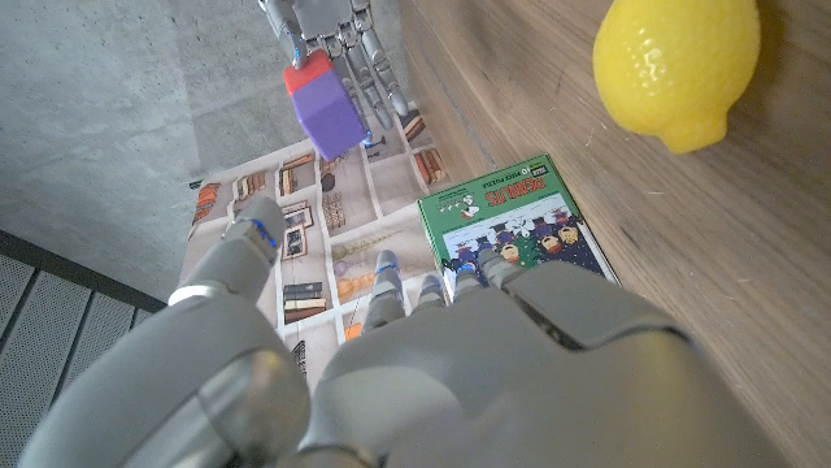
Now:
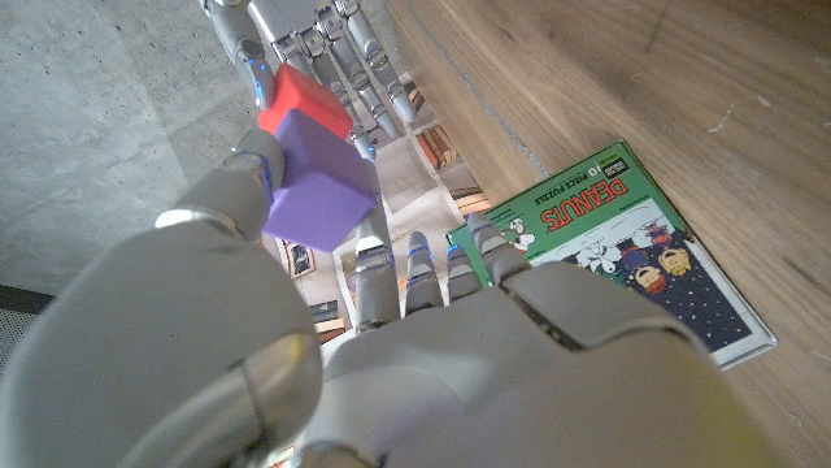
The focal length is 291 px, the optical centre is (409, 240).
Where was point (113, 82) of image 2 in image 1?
[157, 63]
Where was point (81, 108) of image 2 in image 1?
[122, 79]
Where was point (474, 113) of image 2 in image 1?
[461, 137]
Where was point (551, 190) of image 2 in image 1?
[494, 179]
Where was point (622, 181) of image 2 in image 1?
[542, 180]
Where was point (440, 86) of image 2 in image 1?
[438, 114]
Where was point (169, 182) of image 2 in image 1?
[183, 159]
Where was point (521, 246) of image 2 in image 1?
[469, 213]
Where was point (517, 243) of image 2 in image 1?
[468, 211]
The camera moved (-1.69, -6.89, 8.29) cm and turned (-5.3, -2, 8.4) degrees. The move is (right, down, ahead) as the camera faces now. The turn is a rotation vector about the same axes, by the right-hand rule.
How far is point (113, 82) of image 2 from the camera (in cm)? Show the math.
In image 1: (157, 63)
Lens distortion: small, but non-square pixels can throw off triangulation
Estimated depth ≈ 70.1 cm
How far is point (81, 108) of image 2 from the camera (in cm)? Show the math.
In image 1: (122, 79)
Lens distortion: small, but non-square pixels can throw off triangulation
Estimated depth ≈ 71.8 cm
